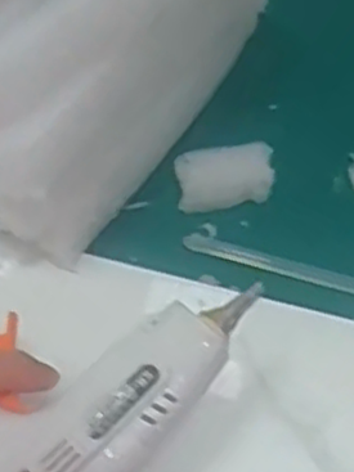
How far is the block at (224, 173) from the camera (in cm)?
44.5
